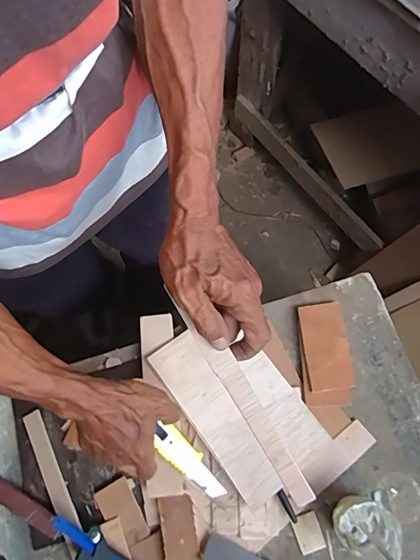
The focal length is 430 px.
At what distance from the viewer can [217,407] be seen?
53.4cm

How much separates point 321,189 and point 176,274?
0.866m

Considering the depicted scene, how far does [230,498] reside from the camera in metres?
0.513

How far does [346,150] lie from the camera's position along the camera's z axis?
1187mm

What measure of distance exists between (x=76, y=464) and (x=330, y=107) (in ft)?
3.835

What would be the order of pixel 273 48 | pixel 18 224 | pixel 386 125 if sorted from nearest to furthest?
pixel 18 224 → pixel 273 48 → pixel 386 125

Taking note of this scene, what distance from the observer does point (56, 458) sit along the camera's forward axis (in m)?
0.529

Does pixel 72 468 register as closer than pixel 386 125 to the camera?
Yes

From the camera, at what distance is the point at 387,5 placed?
62.3 cm

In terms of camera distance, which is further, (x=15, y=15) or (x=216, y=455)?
(x=216, y=455)

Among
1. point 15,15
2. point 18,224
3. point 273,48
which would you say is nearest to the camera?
point 15,15

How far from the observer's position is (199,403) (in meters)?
0.534

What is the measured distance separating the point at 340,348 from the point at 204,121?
35.8 centimetres

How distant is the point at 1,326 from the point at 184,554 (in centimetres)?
33.4

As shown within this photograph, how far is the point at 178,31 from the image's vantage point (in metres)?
0.308

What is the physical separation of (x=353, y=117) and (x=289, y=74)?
25.0cm

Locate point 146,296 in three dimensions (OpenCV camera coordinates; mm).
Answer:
(-170, 43, 1154)

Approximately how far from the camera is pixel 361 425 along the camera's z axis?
0.544m

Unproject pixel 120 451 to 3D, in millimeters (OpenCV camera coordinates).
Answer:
(-91, 174, 441)

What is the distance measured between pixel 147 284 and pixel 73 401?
29.99 inches

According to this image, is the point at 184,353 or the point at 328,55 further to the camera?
the point at 328,55

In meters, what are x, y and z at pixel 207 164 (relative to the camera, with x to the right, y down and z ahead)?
(-0.002, -0.092, 0.337)

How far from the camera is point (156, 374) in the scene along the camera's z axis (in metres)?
0.545
